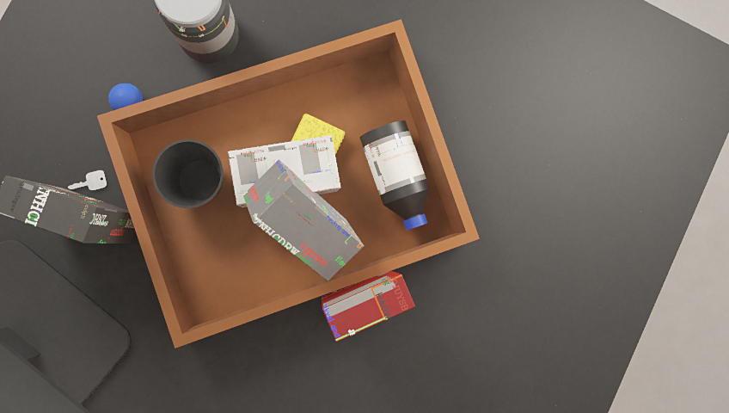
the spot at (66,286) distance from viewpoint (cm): 78.1
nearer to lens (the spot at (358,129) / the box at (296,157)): box at (296,157)
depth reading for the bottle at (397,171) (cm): 76.7
